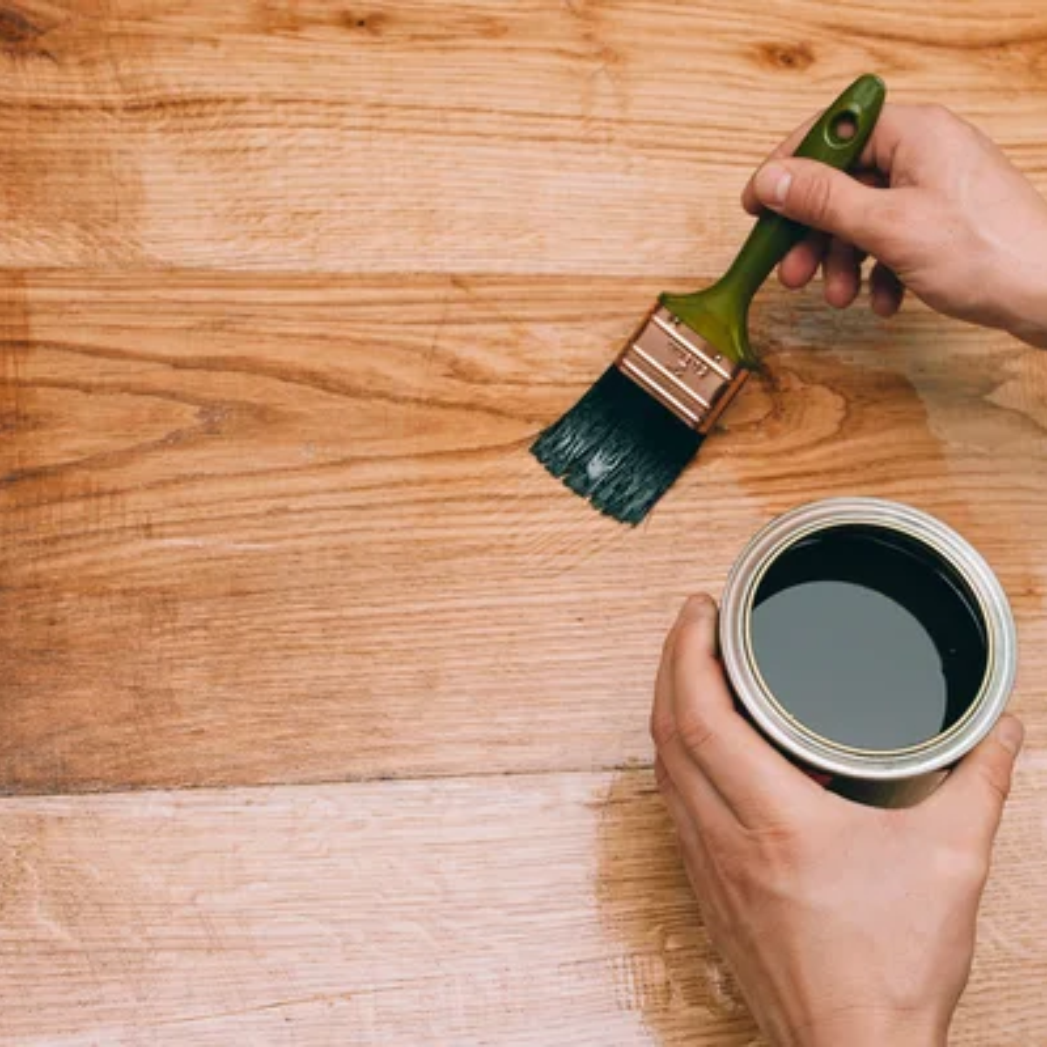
Tell me how far it is between the paint brush at (x=687, y=354) and the metal paint can at (x=914, y=582).
143mm

which one is more distant the spot at pixel (x=200, y=124) or the metal paint can at (x=914, y=582)
the spot at pixel (x=200, y=124)

Any idea how far the spot at pixel (x=200, y=124) is from the spot at pixel (x=236, y=689)?
241mm

How far are the spot at pixel (x=242, y=35) and the green brush handle at (x=776, y=229) from each other?
252mm

